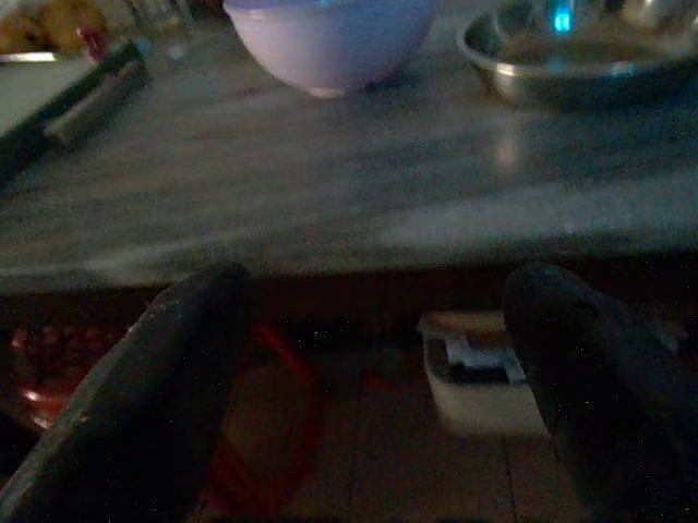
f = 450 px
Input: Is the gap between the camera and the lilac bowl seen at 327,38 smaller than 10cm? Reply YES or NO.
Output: NO
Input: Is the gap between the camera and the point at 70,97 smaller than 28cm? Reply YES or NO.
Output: NO
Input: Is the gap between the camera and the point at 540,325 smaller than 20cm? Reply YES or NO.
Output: YES
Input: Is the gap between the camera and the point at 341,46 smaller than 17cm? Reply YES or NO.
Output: NO
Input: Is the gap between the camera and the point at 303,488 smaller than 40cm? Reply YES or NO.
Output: NO
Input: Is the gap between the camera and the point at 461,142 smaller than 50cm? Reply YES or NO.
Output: YES
